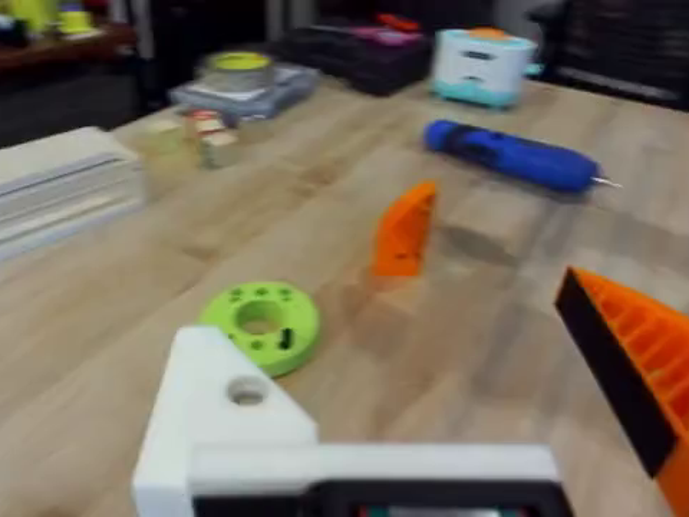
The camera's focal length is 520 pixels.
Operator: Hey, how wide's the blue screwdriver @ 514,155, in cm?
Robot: 4.7 centimetres.
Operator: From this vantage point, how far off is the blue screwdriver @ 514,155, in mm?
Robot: 590 millimetres.
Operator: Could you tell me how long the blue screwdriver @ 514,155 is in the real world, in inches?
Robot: 8.9 inches.
